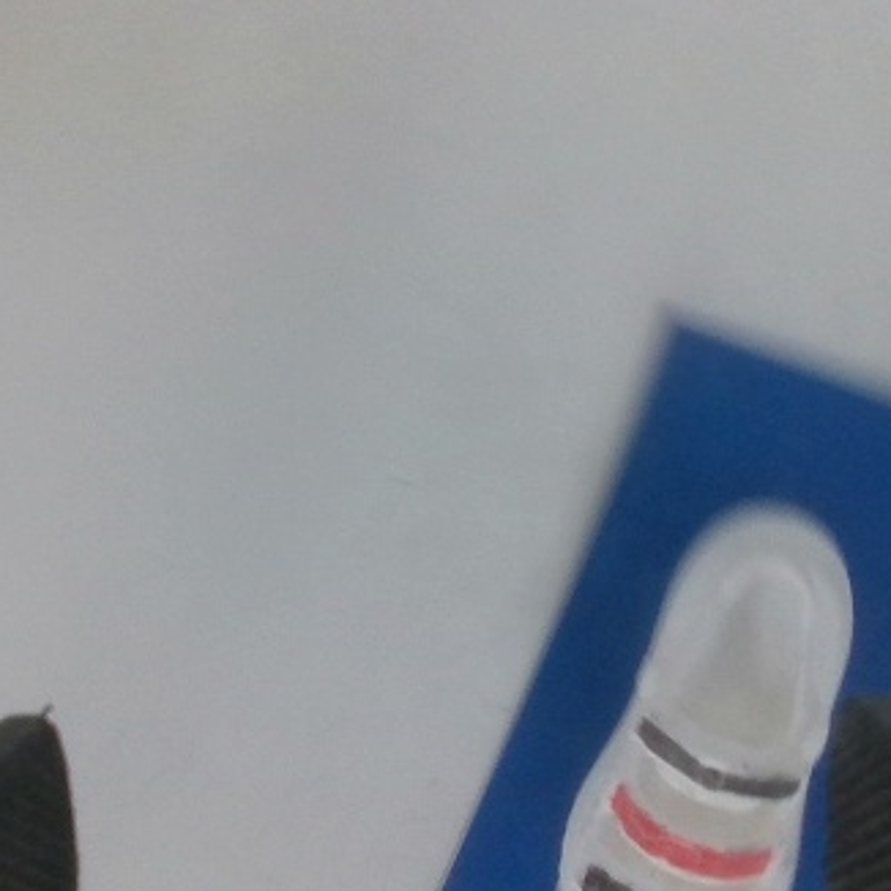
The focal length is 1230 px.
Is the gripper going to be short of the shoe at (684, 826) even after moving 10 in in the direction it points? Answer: Nope.
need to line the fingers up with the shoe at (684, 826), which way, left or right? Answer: Right.
